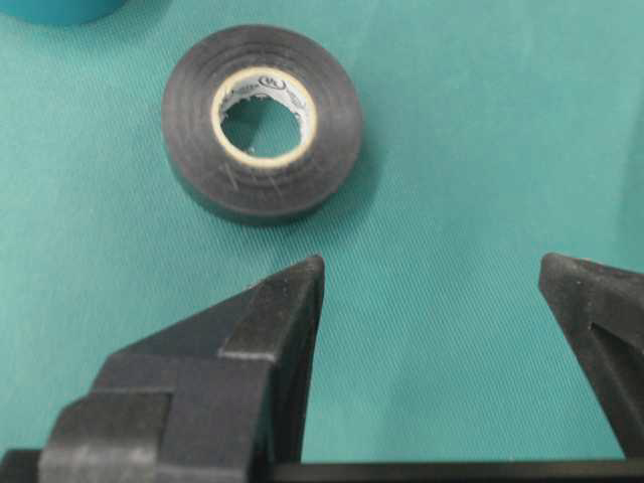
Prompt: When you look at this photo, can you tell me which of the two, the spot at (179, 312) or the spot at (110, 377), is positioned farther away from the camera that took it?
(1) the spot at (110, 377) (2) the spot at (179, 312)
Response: 2

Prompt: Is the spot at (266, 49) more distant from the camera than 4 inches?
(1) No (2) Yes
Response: 2

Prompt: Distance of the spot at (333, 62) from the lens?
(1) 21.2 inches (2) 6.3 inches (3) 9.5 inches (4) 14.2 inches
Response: 3

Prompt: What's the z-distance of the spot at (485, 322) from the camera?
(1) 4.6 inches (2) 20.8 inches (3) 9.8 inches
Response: 3

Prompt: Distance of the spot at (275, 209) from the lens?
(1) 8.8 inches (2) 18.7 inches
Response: 1

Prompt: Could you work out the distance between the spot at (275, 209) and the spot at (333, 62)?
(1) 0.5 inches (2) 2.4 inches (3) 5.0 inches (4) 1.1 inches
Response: 2

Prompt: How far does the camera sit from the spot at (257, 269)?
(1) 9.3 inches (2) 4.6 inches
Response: 1

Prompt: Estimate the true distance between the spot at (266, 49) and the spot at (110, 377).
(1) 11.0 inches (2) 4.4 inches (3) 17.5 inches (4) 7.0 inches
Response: 4

